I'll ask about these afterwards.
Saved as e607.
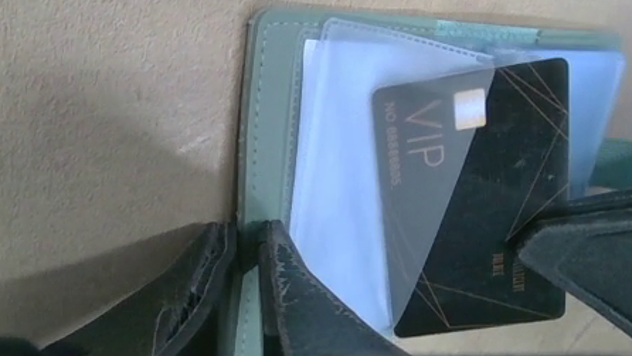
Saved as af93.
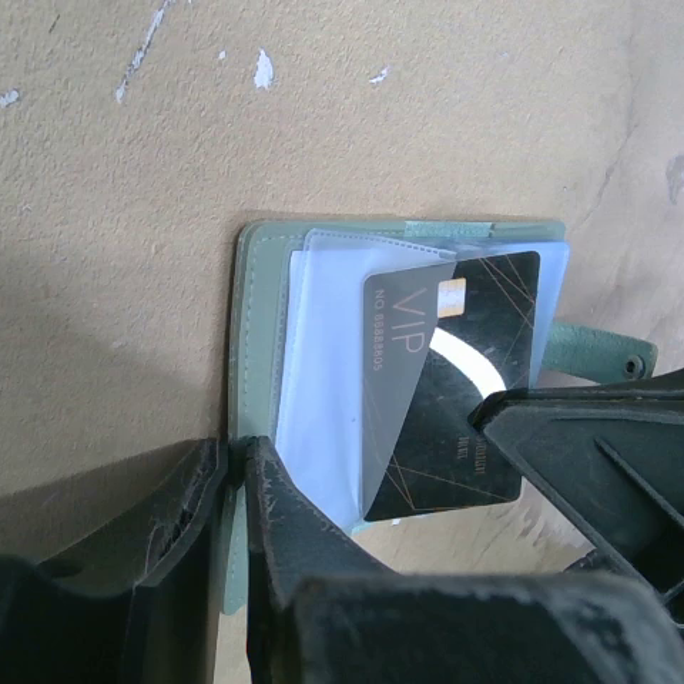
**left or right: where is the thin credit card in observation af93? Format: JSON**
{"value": "right"}

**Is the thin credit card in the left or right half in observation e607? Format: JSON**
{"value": "right"}

